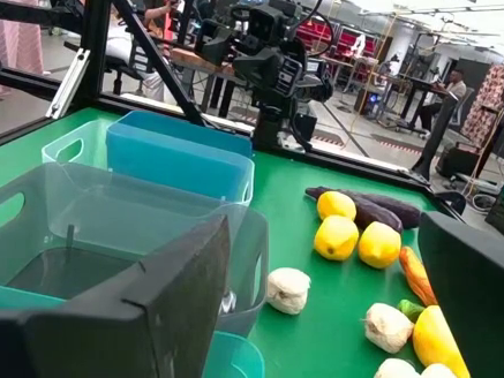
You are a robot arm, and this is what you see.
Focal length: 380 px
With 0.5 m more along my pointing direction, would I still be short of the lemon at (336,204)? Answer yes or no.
no
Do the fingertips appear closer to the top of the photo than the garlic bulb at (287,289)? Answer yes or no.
Yes.
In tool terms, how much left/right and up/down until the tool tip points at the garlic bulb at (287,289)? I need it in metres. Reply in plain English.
0.006 m to the left and 0.170 m down to line up with the garlic bulb at (287,289).
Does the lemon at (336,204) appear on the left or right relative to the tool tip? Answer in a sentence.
The answer is right.
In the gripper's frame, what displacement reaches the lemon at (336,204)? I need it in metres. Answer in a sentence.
In the end effector's own frame, reaching the lemon at (336,204) takes a move of 0.066 m to the right, 0.180 m down and 0.394 m forward.
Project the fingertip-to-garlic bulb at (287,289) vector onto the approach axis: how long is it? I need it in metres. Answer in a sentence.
It's 0.191 m.
